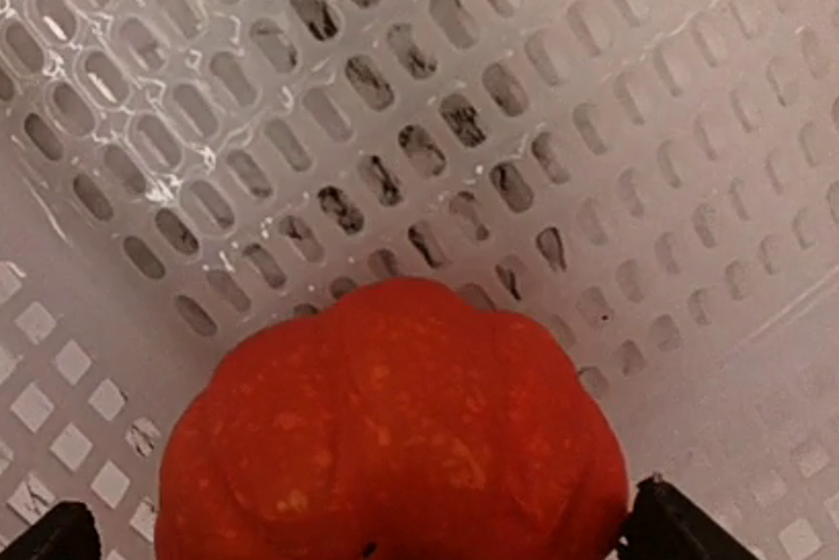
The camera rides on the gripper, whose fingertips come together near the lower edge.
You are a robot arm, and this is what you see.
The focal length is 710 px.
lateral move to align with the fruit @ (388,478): 0.3 cm to the right
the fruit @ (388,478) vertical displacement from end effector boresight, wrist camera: 2.0 cm up
